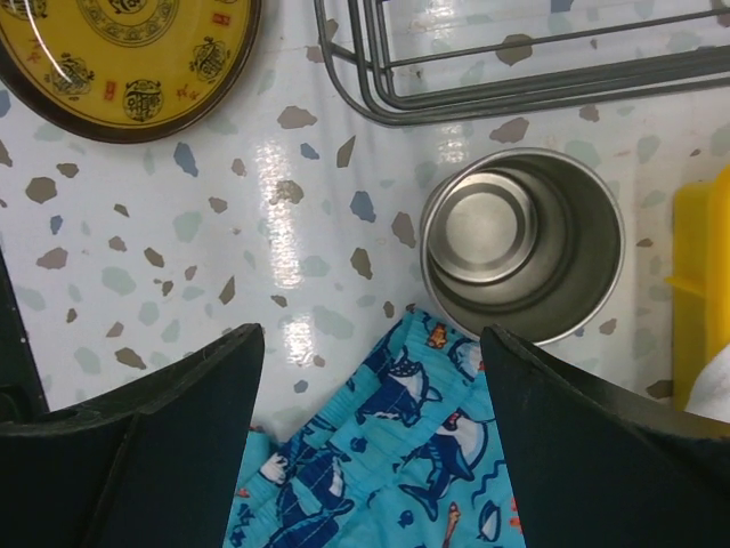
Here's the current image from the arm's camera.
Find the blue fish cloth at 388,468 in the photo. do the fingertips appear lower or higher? Higher.
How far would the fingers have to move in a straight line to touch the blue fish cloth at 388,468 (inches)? 5.1 inches.
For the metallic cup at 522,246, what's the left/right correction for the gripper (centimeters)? 8.5 centimeters to the right.
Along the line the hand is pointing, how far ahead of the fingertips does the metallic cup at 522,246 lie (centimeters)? 9.4 centimeters.
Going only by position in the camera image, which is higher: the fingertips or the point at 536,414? The fingertips.
